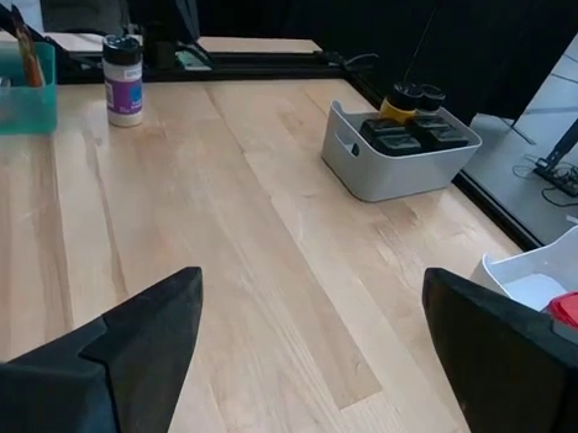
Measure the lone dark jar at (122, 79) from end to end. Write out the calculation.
True span ≈ 11.5 cm
Endpoints: (121, 36), (124, 126)
Span in pixels = sqrt((124 - 121)^2 + (126 - 36)^2) = 90 px
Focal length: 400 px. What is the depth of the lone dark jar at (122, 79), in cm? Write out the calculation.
Distance from the camera = focal length * true span / span in pixels = 400 * 11.5 / 90 = 51.1 cm
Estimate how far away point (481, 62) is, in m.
1.80
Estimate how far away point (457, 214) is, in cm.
56.2
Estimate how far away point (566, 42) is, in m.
2.51
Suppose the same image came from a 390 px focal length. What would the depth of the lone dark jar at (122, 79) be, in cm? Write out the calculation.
Distance from the camera = focal length * true span / span in pixels = 390 * 11.5 / 90 = 49.8 cm
